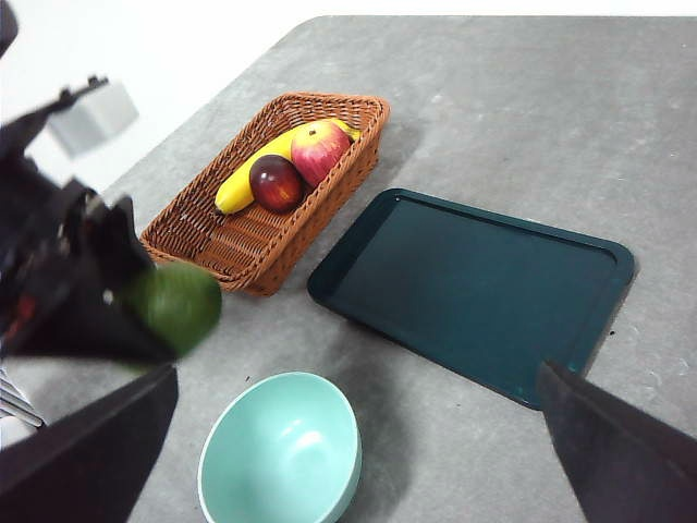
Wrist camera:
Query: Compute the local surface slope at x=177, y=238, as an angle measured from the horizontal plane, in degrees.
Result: 66
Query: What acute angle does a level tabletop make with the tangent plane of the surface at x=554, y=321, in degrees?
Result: 1
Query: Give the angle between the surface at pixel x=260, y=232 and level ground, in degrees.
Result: 5
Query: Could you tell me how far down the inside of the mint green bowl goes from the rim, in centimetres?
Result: 5
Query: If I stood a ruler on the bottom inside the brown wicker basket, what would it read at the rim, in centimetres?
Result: 5
